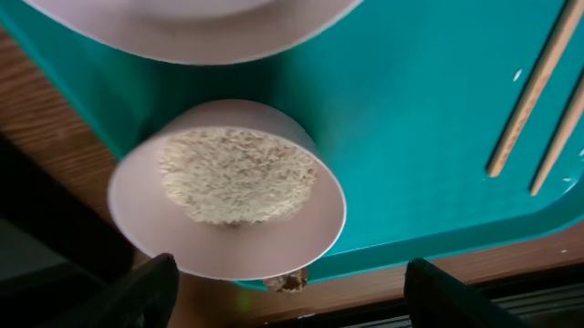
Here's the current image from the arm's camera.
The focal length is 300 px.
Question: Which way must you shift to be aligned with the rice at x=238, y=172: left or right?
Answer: left

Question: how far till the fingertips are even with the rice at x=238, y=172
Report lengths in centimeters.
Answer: ~8.3 centimeters

